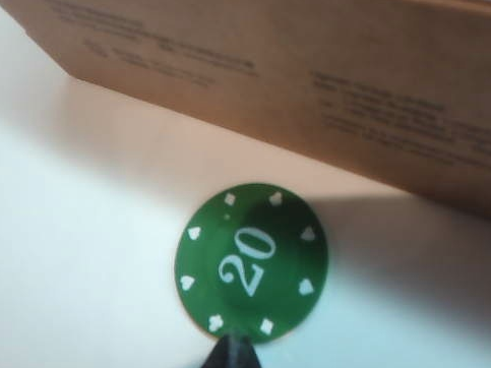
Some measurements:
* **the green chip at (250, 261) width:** 39 millimeters
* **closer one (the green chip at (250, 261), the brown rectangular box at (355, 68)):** the brown rectangular box
